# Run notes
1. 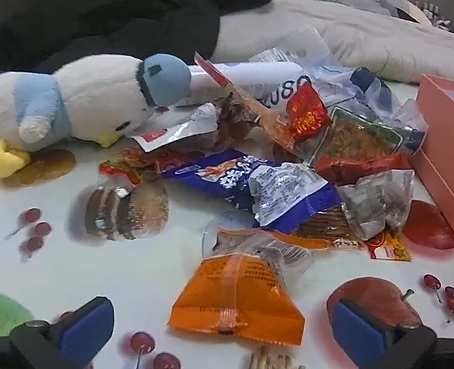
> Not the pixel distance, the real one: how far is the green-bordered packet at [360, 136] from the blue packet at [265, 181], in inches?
6.6 inches
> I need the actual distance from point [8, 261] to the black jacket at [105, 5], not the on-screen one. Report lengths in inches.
18.2 inches
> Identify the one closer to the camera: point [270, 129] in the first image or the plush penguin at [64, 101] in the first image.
The plush penguin at [64, 101] in the first image
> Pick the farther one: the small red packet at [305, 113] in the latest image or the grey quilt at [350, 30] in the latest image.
The grey quilt
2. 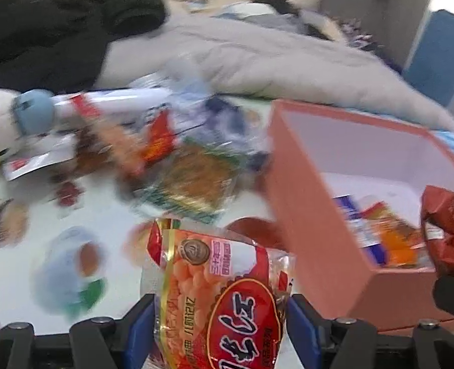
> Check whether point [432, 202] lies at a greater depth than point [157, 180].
Nope
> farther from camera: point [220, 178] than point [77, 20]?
Nope
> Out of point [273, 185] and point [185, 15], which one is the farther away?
Point [185, 15]
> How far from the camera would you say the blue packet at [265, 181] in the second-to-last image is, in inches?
13.4 inches
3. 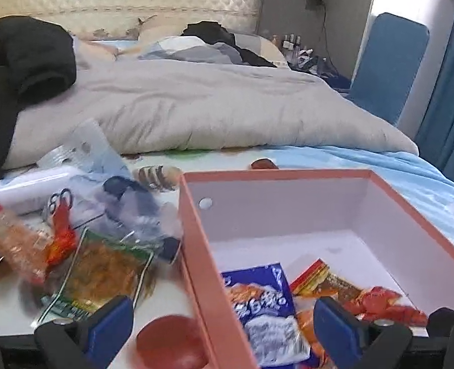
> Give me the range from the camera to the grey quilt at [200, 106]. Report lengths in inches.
31.9 inches
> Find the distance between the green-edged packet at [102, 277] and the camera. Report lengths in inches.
16.5 inches
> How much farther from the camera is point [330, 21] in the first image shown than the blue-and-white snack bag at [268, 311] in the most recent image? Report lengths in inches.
14.3 inches
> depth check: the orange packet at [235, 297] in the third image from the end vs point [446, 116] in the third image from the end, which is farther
Point [446, 116] in the third image from the end
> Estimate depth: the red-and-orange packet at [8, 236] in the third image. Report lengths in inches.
16.4 inches
